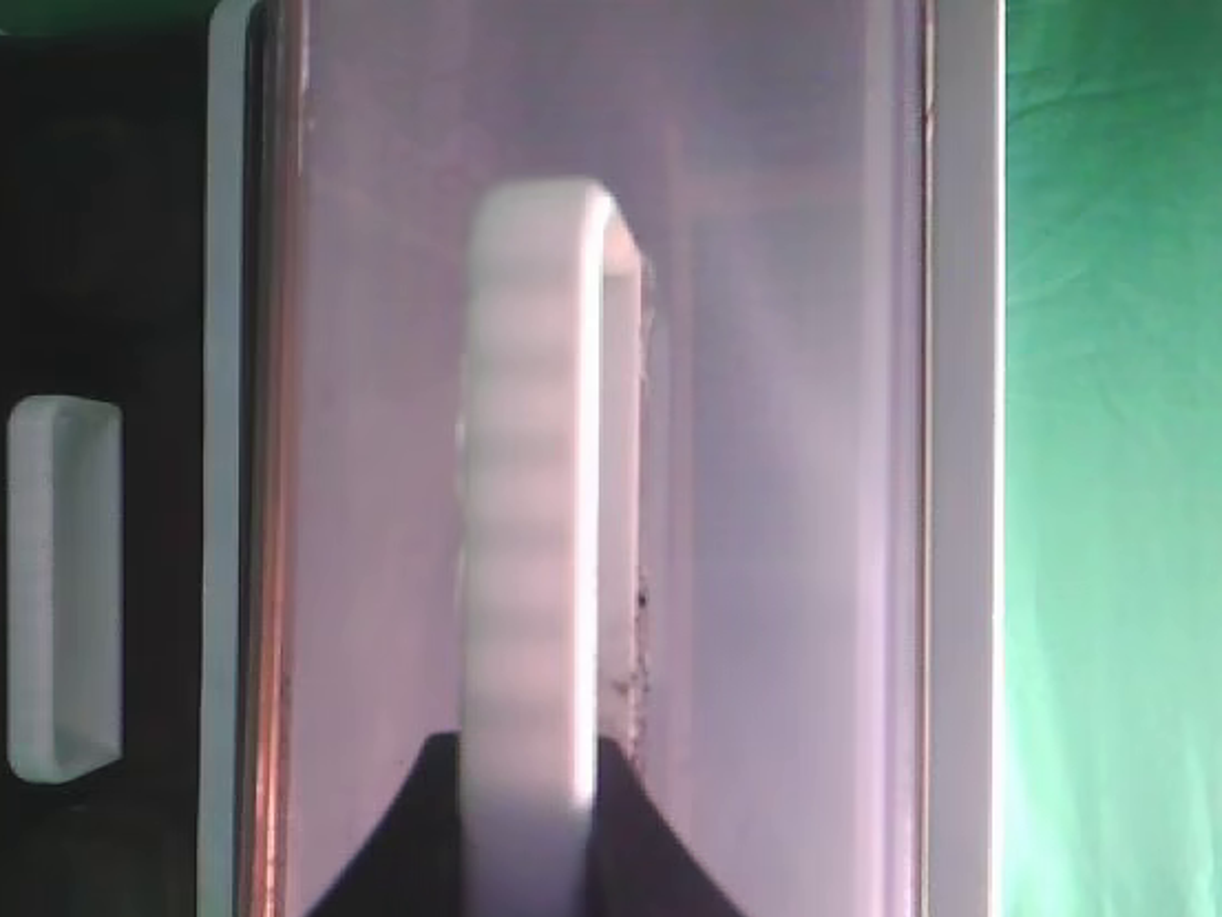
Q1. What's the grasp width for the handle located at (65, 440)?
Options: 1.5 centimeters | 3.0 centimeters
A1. 3.0 centimeters

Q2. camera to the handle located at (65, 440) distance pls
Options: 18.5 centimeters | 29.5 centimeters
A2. 29.5 centimeters

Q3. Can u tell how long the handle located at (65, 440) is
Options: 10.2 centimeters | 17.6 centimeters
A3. 10.2 centimeters

